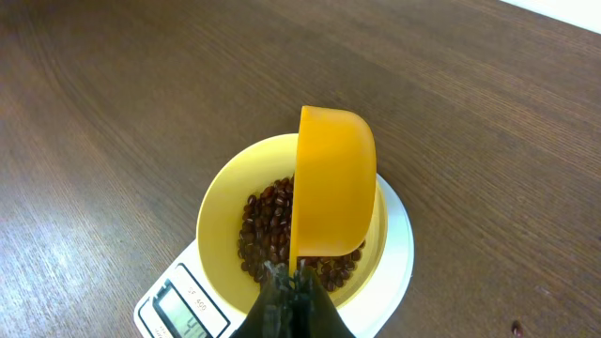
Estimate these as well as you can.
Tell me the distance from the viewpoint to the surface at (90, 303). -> Around 27.7 centimetres
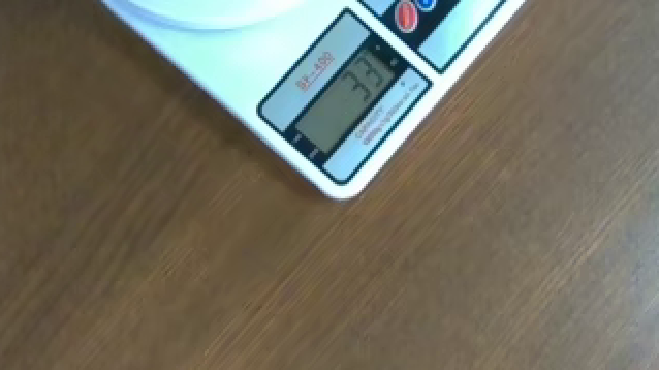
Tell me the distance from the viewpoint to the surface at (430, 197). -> Around 33.1 centimetres
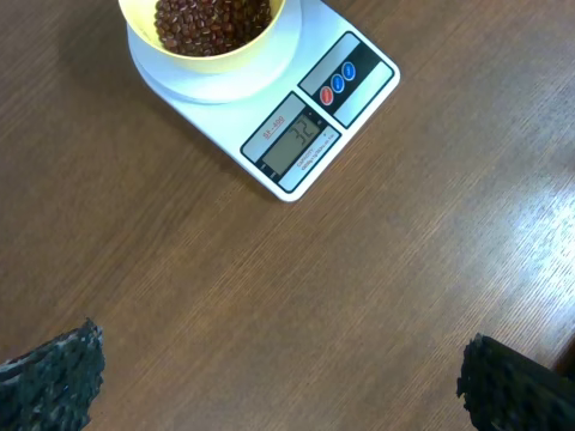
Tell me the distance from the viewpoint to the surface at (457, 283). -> Around 32.3 centimetres
